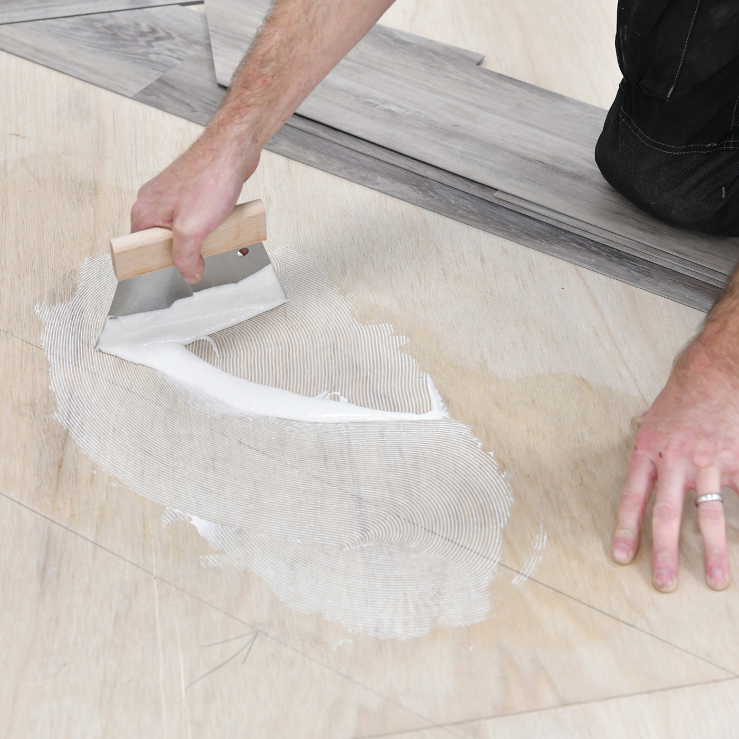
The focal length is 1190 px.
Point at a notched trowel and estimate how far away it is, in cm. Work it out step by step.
Pixel: (168, 280)
Opposite edges: (116, 287), (265, 233)
Span in the image = sqrt((265 - 116)^2 + (287 - 233)^2) = 158 px
Physical span: about 18.3 cm
Depth = focal length * physical span / span in the image = 1190 * 18.3 / 158 = 137.8 cm
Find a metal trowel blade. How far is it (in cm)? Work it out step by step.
Pixel: (177, 287)
Opposite edges: (111, 305), (266, 255)
Span in the image = sqrt((266 - 111)^2 + (305 - 255)^2) = 163 px
Physical span: about 19.2 cm
Depth = focal length * physical span / span in the image = 1190 * 19.2 / 163 = 140.2 cm
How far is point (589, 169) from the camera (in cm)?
174.4
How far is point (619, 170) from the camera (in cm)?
166.2
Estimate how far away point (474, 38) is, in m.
2.079
